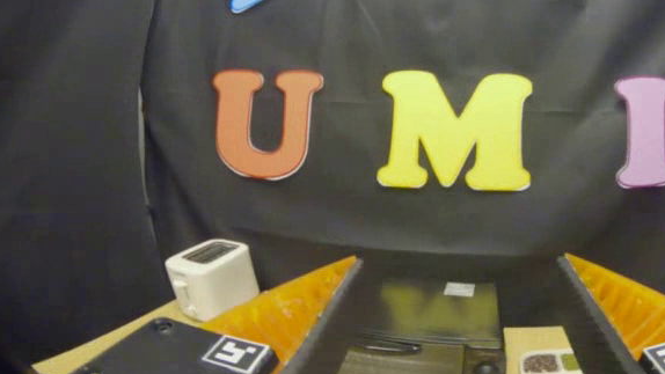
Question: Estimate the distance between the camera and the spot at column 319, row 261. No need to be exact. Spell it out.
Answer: Thirty-seven inches

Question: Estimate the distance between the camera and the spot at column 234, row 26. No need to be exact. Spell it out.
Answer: Thirty-eight inches

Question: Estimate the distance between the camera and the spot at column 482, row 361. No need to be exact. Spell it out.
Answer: Seventeen inches

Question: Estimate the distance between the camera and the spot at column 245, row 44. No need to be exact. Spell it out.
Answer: Thirty-seven inches

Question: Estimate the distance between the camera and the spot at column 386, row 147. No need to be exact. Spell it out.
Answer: Thirty-four inches

